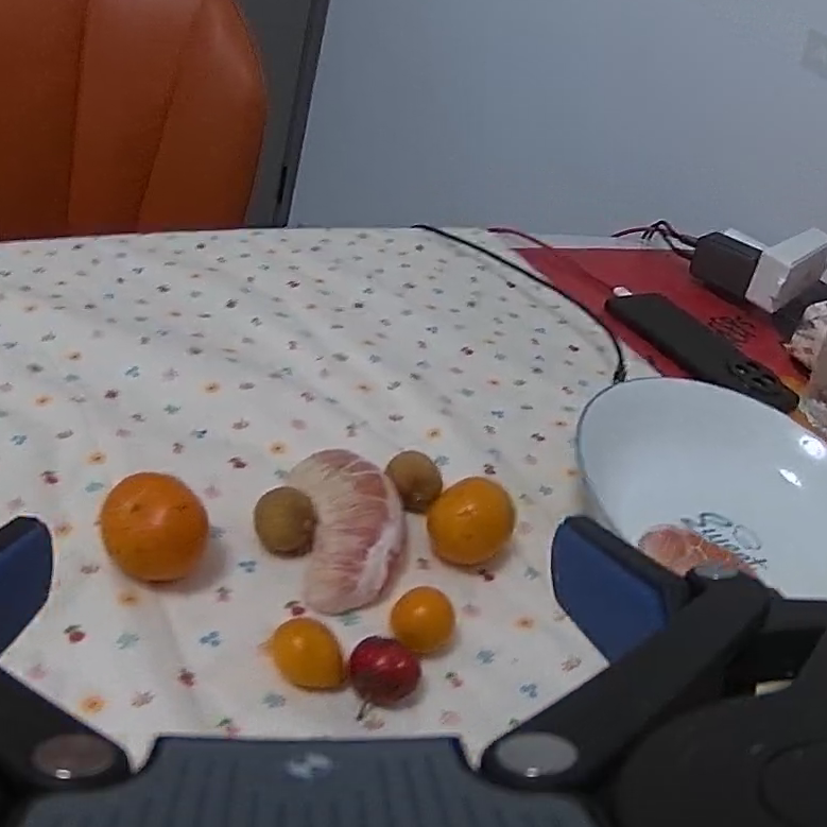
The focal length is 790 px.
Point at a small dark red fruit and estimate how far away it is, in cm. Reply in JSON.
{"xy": [382, 670], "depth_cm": 25.9}
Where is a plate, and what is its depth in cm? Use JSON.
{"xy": [684, 464], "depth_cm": 41.0}
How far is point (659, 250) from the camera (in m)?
0.762
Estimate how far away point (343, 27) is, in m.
1.855
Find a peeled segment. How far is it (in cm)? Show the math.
Position in the image: (359, 512)
Edge pixels: (314, 534), (405, 522)
Apparent size = √((405 − 314)² + (534 − 522)²) = 92 px
True size ≈ 3.8 cm
Distance = focal length × true size / apparent size = 790 × 3.8 / 92 = 32.6 cm
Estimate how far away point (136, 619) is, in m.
0.277
